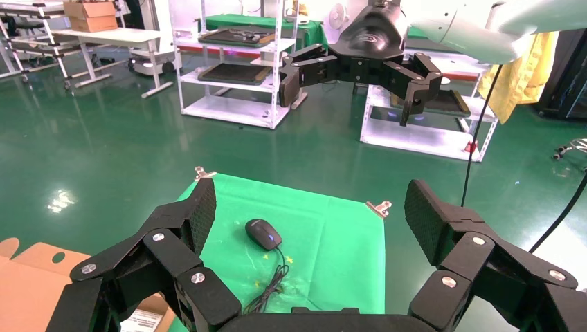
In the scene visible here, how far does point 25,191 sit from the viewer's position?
1744mm

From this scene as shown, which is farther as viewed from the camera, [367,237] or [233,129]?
[233,129]

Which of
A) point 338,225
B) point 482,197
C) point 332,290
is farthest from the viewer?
point 482,197

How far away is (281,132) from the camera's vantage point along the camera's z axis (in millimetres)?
2548

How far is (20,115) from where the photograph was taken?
2537 mm

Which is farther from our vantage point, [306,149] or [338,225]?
[306,149]

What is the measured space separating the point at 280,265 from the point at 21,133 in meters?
2.658

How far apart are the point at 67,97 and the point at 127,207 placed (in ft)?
6.634

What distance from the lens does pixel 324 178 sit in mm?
2009

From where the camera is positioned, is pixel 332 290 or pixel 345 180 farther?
pixel 345 180

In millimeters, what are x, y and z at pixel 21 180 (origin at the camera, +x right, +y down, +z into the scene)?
(-1674, 65, 1829)

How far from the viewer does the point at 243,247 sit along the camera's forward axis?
29.12 inches

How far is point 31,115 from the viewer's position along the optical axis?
2.565 meters

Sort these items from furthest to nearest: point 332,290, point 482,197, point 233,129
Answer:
point 233,129
point 482,197
point 332,290

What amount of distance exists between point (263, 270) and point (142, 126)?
7.333ft

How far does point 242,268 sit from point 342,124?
7.341 ft

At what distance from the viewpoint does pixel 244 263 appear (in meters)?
0.698

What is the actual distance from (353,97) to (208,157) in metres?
1.895

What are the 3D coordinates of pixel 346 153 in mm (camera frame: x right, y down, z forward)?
(399, -126, 2306)

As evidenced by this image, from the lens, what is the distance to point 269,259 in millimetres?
712

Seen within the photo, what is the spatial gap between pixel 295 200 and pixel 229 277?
31.0 cm

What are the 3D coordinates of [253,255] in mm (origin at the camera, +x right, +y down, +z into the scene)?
(-99, 206, 720)

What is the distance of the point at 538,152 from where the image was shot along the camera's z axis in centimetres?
239.9
